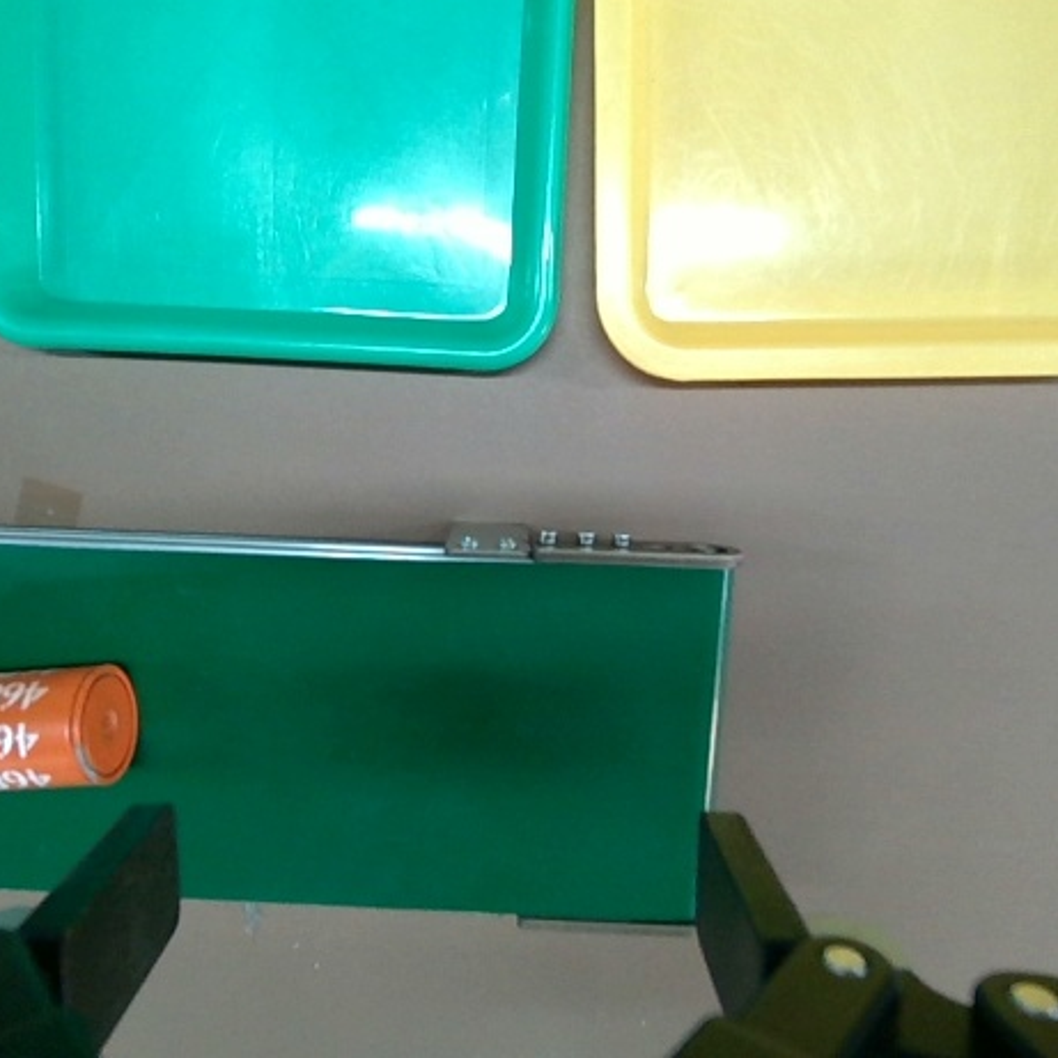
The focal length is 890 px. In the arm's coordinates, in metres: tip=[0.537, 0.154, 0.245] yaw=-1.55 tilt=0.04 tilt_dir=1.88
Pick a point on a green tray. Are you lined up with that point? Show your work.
Green tray: pixel (235, 157)
Spot straight below the gripper: (490, 605)
Gap right in the picture ≈ -0.112 m
Gap up in the picture ≈ 0.185 m
Picture right, in the arm's axes = (cos(yaw), sin(yaw)) = (cos(-1.55), sin(-1.55)) = (0.021, -1.000)
Picture up, in the arm's axes = (-sin(yaw), cos(yaw)) = (1.000, 0.021)
Move = gap right * picture right + gap up * picture up = -0.112 * (0.021, -1.000) + 0.185 * (1.000, 0.021) = (0.183, 0.116) m
New position = tip + move = (0.537, 0.154) + (0.183, 0.116) = (0.720, 0.270) m
Distance to move = sqrt(0.183^2 + 0.116^2) = 0.217 m
Lined up (within 0.02 m)? 0.217 >= 0.02, so no
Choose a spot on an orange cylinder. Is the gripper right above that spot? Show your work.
Orange cylinder: pixel (56, 726)
Spot straight below the gripper: (490, 605)
Gap right in the picture ≈ -0.156 m
Gap up in the picture ≈ -0.036 m
Picture right, in the arm's axes = (cos(yaw), sin(yaw)) = (cos(-1.55), sin(-1.55)) = (0.021, -1.000)
Picture up, in the arm's axes = (-sin(yaw), cos(yaw)) = (1.000, 0.021)
Move = gap right * picture right + gap up * picture up = -0.156 * (0.021, -1.000) + (-0.036) * (1.000, 0.021) = (-0.039, 0.155) m
New position = tip + move = (0.537, 0.154) + (-0.039, 0.155) = (0.498, 0.309) m
Distance to move = sqrt((-0.039)^2 + 0.155^2) = 0.160 m
Lined up (within 0.02 m)? 0.160 >= 0.02, so no
